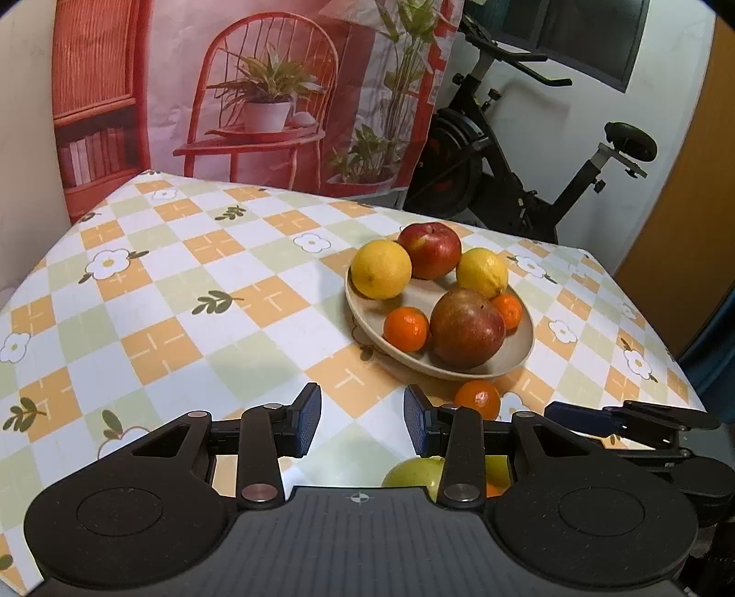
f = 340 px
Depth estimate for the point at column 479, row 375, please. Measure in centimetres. 25.4 centimetres
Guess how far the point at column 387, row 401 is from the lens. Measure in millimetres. 254 millimetres
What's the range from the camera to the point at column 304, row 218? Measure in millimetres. 435 millimetres
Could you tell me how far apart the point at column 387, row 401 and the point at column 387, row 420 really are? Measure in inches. 0.7 inches
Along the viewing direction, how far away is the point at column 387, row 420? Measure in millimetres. 241 millimetres
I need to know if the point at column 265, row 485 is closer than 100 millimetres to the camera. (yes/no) yes
